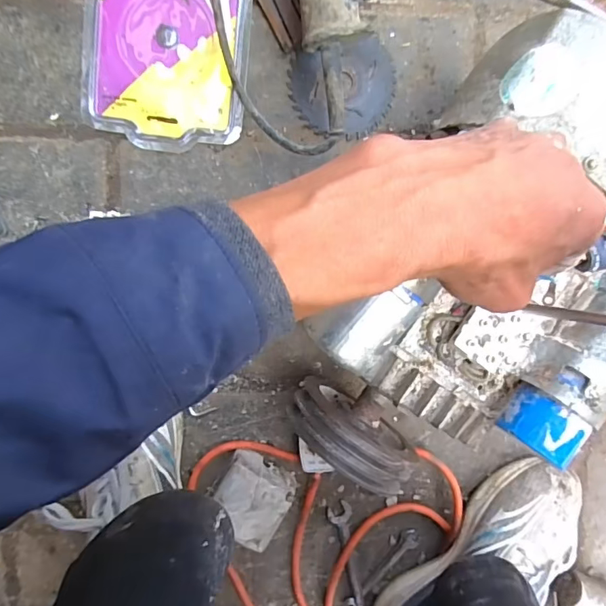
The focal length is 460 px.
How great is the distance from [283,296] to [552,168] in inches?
5.57

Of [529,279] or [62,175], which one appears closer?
[529,279]

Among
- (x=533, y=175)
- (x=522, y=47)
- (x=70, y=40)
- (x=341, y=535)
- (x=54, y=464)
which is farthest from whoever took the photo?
(x=341, y=535)

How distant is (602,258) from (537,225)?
0.131 meters

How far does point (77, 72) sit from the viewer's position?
433 millimetres

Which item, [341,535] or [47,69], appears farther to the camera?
[341,535]

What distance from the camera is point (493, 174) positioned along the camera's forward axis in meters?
0.185

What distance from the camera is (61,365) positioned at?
0.125m

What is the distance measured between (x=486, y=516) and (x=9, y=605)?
1.691ft

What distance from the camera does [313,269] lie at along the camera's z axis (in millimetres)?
157

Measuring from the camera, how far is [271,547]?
506 mm

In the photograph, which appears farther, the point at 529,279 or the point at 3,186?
the point at 3,186

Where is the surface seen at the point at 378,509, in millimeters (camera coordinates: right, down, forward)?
(83, 225, 504)

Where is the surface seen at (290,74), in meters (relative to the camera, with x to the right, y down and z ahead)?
(-0.012, -0.222, 0.448)

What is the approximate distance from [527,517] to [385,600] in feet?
0.579

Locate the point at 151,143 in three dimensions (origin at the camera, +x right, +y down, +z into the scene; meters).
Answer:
(-0.145, -0.152, 0.441)

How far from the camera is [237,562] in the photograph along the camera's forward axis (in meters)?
0.509

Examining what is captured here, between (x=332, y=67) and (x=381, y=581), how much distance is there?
1.725ft

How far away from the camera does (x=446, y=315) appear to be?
30.4 cm

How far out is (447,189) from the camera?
0.172 m

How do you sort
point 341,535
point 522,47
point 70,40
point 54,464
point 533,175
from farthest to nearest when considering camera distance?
point 341,535
point 70,40
point 522,47
point 533,175
point 54,464

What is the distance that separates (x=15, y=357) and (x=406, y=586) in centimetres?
50.7

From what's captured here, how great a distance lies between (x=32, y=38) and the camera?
0.428 m
